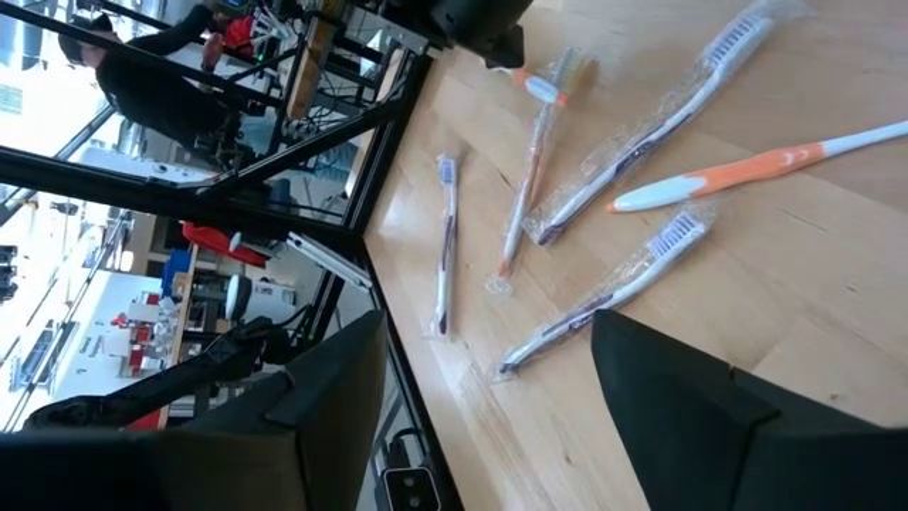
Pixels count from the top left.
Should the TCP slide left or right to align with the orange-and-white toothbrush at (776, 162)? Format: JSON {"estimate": "right"}
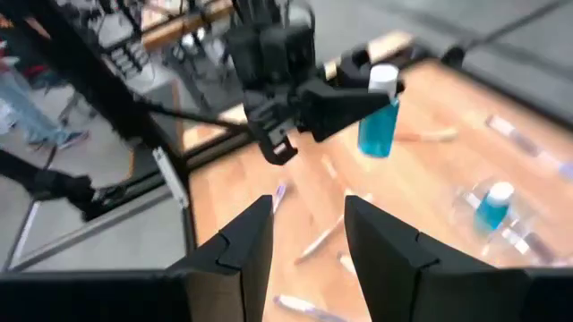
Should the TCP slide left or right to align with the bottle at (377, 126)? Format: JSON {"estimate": "right"}
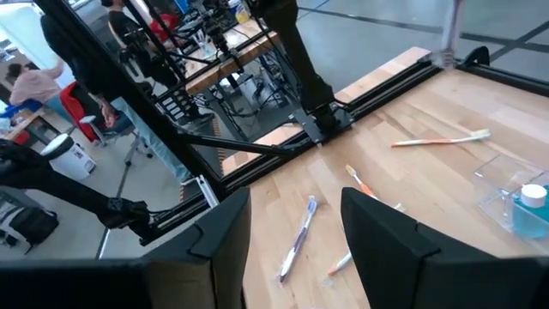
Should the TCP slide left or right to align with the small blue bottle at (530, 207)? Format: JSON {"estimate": "right"}
